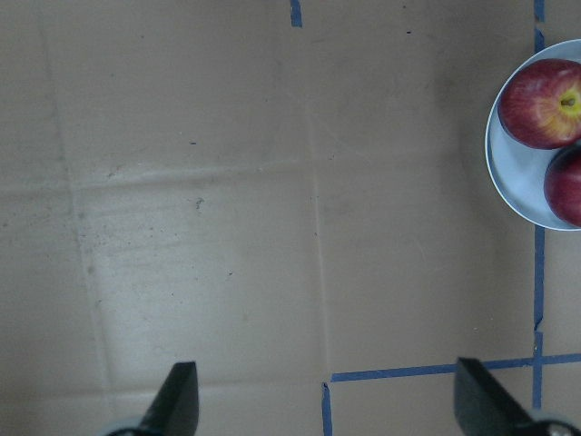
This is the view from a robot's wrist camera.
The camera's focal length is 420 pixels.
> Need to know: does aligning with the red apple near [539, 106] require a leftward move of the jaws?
No.
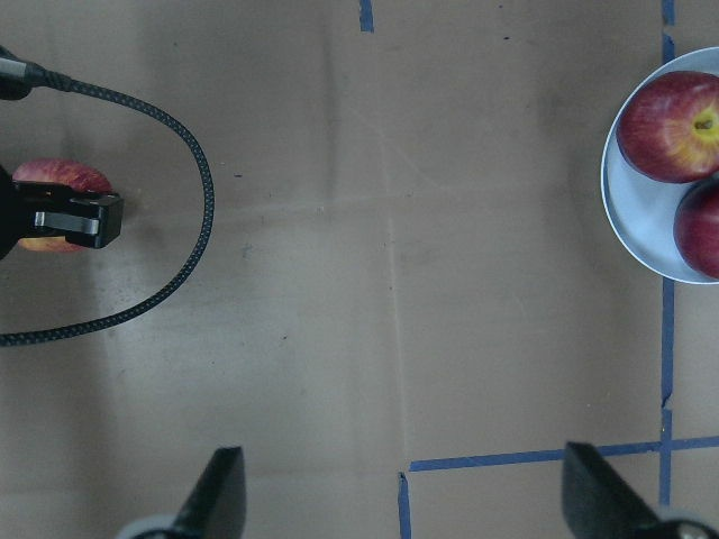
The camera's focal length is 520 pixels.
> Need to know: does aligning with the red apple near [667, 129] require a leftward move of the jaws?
No.
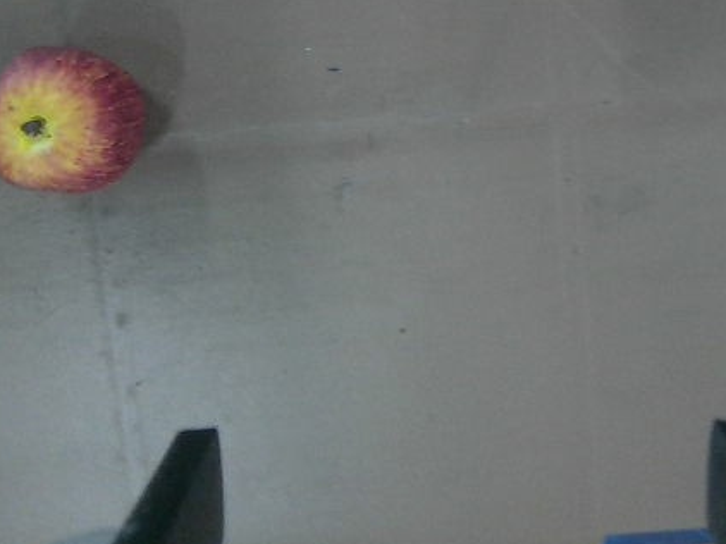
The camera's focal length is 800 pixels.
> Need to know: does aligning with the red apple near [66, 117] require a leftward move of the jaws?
Yes.
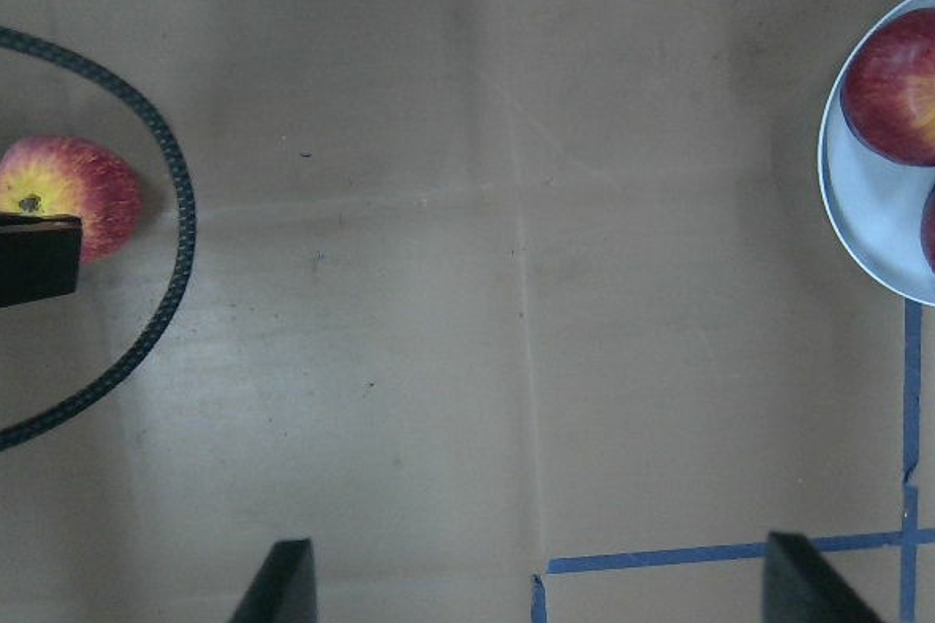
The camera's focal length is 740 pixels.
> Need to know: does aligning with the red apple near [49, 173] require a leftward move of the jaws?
Yes.
